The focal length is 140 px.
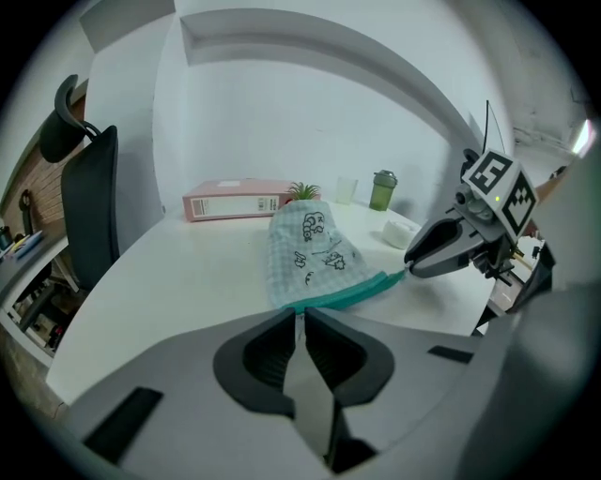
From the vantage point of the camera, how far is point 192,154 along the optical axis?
17.88 inches

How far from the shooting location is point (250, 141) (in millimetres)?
494

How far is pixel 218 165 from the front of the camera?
0.508 metres

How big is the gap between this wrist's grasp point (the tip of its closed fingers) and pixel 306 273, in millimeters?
51

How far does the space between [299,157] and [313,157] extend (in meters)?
0.065

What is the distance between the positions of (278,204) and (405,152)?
87.6 centimetres

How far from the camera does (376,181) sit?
0.479m

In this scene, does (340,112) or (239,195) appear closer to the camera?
(239,195)

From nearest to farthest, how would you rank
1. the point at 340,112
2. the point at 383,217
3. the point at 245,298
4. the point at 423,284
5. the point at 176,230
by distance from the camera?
the point at 245,298
the point at 423,284
the point at 176,230
the point at 383,217
the point at 340,112

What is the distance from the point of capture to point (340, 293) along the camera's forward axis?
13.3cm

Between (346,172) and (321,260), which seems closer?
(321,260)

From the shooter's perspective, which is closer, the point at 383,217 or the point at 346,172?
the point at 383,217

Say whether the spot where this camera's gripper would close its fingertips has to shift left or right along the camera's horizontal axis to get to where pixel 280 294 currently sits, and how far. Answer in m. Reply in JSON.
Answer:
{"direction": "left", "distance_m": 0.027}

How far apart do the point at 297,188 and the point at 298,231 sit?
0.145m

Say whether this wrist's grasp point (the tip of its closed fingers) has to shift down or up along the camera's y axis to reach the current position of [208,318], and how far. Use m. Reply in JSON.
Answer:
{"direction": "down", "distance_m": 0.021}

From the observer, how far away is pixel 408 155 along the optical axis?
2.196 feet

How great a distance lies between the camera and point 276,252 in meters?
0.169

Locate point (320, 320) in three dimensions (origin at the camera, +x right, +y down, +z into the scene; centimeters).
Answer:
(1.3, 5.2, 8.2)

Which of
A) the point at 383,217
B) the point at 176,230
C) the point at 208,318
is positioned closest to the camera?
the point at 208,318

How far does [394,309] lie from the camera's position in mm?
135

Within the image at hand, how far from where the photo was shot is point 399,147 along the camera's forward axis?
0.636m

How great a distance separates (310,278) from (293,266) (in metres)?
0.028

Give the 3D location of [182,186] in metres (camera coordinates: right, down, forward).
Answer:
(-0.483, -0.218, 0.466)

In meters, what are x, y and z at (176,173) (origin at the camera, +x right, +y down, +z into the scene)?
(-0.472, -0.248, 0.410)

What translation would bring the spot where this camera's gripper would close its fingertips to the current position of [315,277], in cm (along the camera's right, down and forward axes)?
(0.9, -1.2, 3.7)

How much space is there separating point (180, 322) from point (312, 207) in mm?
208

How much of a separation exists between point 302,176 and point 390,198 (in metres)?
0.386
